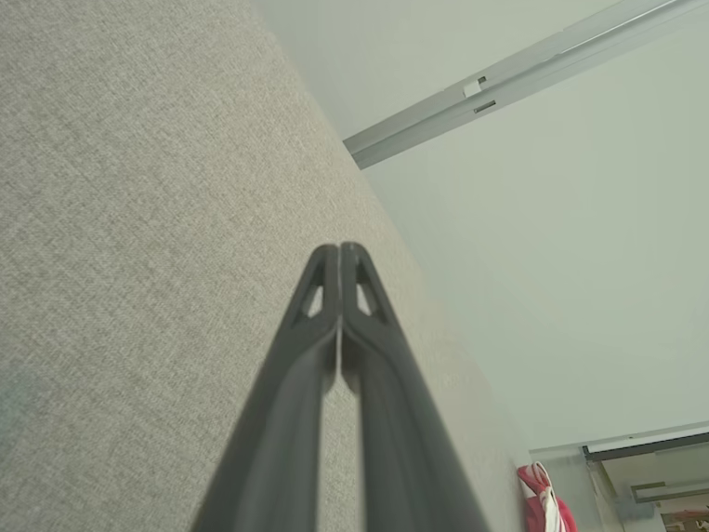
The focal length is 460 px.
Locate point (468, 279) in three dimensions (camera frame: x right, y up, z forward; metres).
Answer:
(0.234, -0.024, 0.941)

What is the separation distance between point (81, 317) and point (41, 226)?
34 mm

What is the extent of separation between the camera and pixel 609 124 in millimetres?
693

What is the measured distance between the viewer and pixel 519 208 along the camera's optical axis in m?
0.819

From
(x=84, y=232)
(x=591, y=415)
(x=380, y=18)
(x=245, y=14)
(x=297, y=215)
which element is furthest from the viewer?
(x=591, y=415)

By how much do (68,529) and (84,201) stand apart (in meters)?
0.110

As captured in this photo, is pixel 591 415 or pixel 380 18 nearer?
pixel 380 18

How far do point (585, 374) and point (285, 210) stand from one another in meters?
0.994

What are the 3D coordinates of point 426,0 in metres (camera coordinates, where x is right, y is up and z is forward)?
(0.103, 0.372, 0.609)

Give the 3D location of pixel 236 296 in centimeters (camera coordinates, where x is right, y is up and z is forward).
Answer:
(-5.8, -1.4, 22.3)

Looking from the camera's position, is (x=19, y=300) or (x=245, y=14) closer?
(x=19, y=300)

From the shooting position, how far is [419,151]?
0.777 metres

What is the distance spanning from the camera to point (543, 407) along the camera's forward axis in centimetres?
116.3

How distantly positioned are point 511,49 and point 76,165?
64.1cm

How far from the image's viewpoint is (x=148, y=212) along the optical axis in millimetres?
189

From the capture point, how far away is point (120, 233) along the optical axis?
0.174 m

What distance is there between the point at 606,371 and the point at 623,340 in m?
0.104

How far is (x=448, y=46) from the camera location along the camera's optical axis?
64.7cm

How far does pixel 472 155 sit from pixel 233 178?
0.602 metres

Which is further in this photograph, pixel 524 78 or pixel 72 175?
pixel 524 78

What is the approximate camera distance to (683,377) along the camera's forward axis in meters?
1.014

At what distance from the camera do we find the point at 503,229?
33.60 inches

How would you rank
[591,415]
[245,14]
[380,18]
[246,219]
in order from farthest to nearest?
[591,415] > [380,18] > [245,14] > [246,219]
